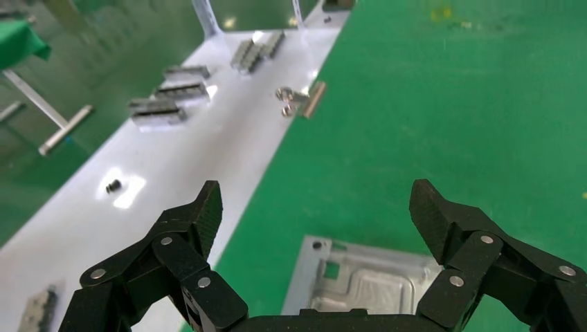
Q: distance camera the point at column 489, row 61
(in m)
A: 0.383 m
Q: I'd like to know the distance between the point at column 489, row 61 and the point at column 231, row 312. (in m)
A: 0.442 m
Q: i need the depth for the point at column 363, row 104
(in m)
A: 0.387 m
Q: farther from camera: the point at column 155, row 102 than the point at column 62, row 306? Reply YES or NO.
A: YES
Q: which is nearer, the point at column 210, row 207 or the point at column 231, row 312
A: the point at column 231, row 312
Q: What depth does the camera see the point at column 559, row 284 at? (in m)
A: 0.086 m
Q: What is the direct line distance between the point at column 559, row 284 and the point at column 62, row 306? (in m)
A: 0.473 m
